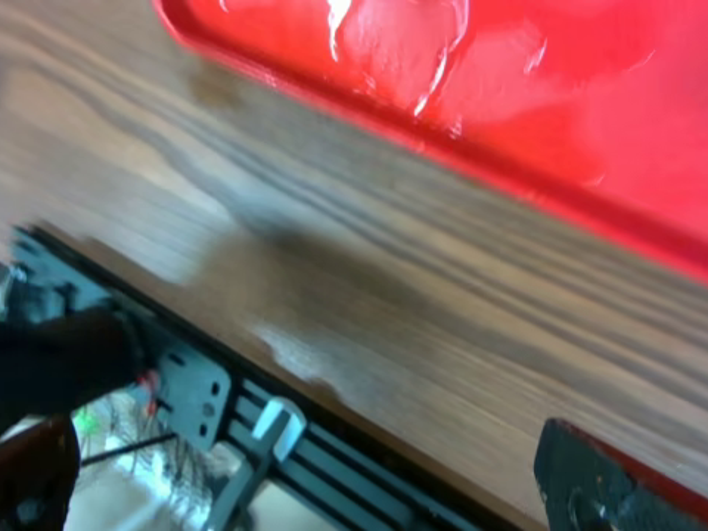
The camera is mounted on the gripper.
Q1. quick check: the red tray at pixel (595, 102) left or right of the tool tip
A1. Pretty sure it's right.

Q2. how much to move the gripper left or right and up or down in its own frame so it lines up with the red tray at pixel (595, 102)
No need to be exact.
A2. It's 13 centimeters right and 5 centimeters up.

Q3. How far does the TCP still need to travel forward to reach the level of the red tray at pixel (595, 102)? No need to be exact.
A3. 15 centimeters ahead.

